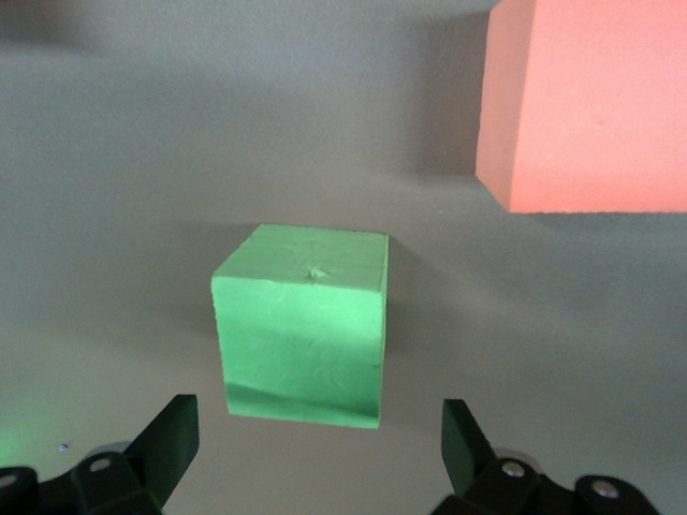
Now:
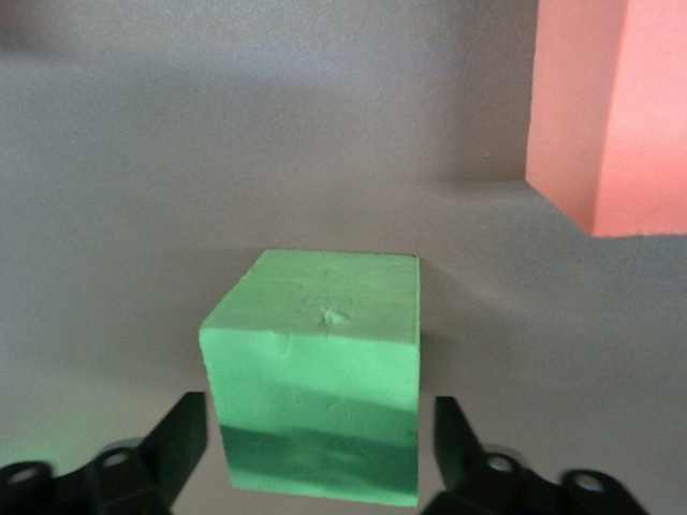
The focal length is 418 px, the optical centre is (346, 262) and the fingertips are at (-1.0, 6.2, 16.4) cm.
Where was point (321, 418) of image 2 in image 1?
[305, 351]
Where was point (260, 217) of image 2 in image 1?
[257, 196]
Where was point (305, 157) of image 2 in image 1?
[297, 147]
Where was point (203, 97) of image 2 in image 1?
[214, 92]
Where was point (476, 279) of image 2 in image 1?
[434, 255]
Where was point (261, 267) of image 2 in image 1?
[258, 237]
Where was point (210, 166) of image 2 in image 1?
[217, 151]
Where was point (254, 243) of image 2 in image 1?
[251, 218]
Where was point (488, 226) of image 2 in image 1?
[445, 212]
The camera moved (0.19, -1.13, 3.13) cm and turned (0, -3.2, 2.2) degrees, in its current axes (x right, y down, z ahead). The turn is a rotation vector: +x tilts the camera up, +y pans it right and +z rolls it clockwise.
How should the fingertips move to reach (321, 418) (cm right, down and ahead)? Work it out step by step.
In image 1: (305, 351)
Lens distortion: small
With the camera's turn undone = (305, 351) rotated by (0, 3.2, -2.2) degrees = (332, 352)
Shift in y = 352 - 418 = -66 px
Pixels from centre = 352 - 262 = 90 px
Depth = (focal length * move down - pixels from centre * move ahead) / shift = (418 * (-1.13) - 90 * 3.13) / (-66) = (-472.34 - 281.7) / (-66) = -754.04 / (-66) = 11.4 cm
Right of the camera = (x - centre x) * depth / focal length = (321 - 346) * 11.4 / 418 = -0.7 cm
Down from the camera = (y - centre y) * depth / focal length = (418 - 262) * 11.4 / 418 = 4.3 cm
Offset = (right, down, depth) - fingertips = (-0.7, 4.3, 11.4) - (-1.0, 6.2, 16.4) = (0.3, -1.9, -5.0) cm
Would the fingertips close on that exact spot? no
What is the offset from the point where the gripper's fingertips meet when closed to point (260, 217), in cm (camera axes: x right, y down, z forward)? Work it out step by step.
In image 1: (257, 196)
Lens distortion: small
With the camera's turn undone = (257, 196) rotated by (0, 3.2, -2.2) degrees = (279, 200)
Shift in x = 279 - 260 = 19 px
Pixels from centre = 279 - 346 = -67 px
Depth = (focal length * move right - pixels from centre * move ahead) / shift = (418 * 0.19 - (-67) * 3.13) / 19 = (79.42 - (-209.71)) / 19 = 289.13 / 19 = 15.2 cm
Right of the camera = (x - centre x) * depth / focal length = (260 - 346) * 15.2 / 418 = -3.1 cm
Down from the camera = (y - centre y) * depth / focal length = (217 - 262) * 15.2 / 418 = -1.6 cm
Offset = (right, down, depth) - fingertips = (-3.1, -1.6, 15.2) - (-1.0, 6.2, 16.4) = (-2.1, -7.8, -1.2) cm
Would the fingertips close on that exact spot? no
